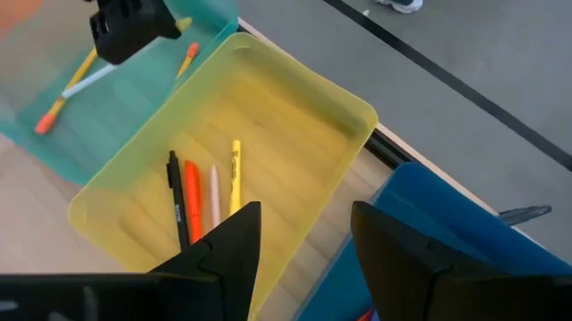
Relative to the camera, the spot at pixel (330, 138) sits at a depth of 36 cm.
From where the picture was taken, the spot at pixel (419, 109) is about 140 cm away.
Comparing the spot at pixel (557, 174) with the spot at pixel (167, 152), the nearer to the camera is the spot at pixel (167, 152).
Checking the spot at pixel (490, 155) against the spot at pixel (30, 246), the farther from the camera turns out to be the spot at pixel (490, 155).
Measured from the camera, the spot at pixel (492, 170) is 132 cm away.
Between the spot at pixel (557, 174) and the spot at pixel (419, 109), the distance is 68 cm.
